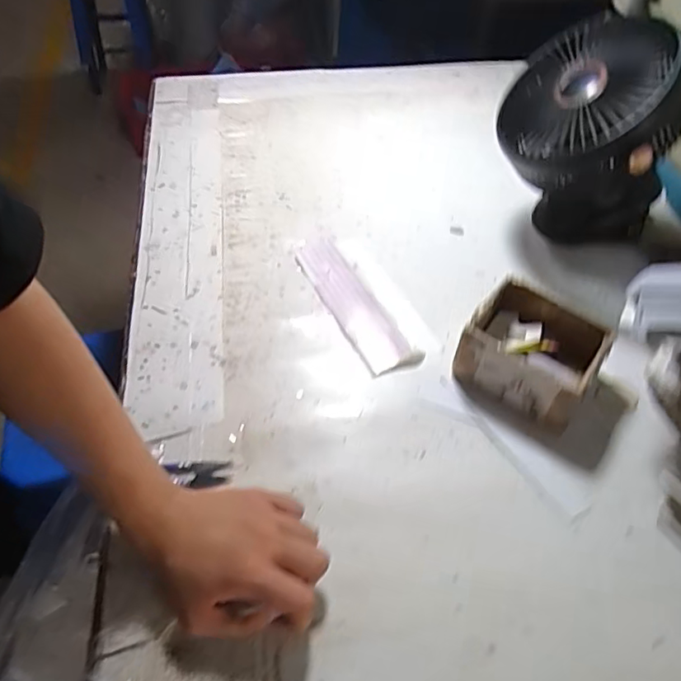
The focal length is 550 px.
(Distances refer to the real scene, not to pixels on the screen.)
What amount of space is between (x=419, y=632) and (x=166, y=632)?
0.187 meters

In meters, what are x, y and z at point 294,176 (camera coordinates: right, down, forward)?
(-0.067, -0.240, 0.811)

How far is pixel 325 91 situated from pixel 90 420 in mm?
799

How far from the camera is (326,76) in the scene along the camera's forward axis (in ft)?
3.332

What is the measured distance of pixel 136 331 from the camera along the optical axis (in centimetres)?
60.2

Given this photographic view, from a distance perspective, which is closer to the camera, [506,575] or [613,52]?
[506,575]

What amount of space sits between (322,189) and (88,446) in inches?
20.34

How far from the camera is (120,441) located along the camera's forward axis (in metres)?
0.400

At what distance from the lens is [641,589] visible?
429mm

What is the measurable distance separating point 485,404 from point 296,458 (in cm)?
19.3

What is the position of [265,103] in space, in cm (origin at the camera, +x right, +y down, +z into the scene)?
(-13.2, -41.5, 97.0)

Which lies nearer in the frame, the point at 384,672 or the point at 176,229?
the point at 384,672

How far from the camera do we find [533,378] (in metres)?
0.506

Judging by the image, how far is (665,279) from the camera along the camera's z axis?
467 mm

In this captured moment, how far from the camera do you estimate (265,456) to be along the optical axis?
506 millimetres

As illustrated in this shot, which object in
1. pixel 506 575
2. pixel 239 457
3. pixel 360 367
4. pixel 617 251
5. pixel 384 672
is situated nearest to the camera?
pixel 384 672

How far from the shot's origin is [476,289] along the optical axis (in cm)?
68.6

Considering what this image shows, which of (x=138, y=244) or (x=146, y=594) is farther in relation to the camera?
(x=138, y=244)

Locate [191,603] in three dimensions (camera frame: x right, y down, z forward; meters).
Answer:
(-0.106, 0.187, 0.395)

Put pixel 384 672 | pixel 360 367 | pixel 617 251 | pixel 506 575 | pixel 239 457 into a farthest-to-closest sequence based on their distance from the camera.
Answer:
pixel 617 251, pixel 360 367, pixel 239 457, pixel 506 575, pixel 384 672

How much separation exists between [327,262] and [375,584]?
1.229 feet

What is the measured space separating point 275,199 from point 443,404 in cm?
39.3

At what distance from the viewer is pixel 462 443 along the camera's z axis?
0.514 meters
